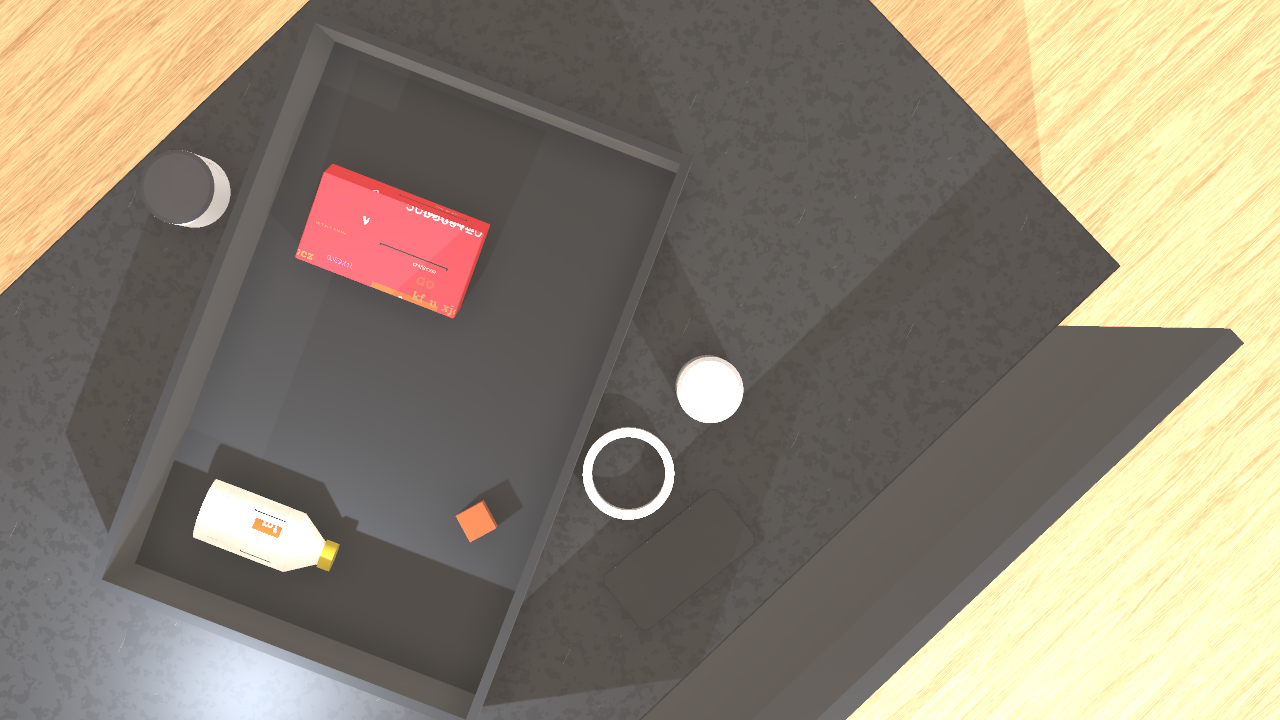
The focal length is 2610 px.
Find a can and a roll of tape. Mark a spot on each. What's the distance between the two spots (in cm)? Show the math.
Can: at (185, 189), depth ~ 259.4 cm
Roll of tape: at (635, 511), depth ~ 268.5 cm
Difference in the image plane ~ 55.4 cm
Depth difference = 268.5 - 259.4 = 9.1 cm
Distance = sqrt(difference in the image plane**2 + depth difference**2) = sqrt(55.4**2 + 9.1**2) = 56.1 cm
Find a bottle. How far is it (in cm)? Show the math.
Location: (261, 530)
Edge pixels: (202, 507), (334, 558)
Apparent size = sqrt((334 - 202)**2 + (558 - 507)**2) = 142 px
Actual size ~ 14.4 cm
Distance from the camera = focal length * actual size / apparent size = 2610 * 14.4 / 142 = 264.7 cm
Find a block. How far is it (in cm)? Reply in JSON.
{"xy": [476, 521], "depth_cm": 267.5}
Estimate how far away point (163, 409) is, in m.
2.54
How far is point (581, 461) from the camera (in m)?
2.71
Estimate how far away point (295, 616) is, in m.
2.71
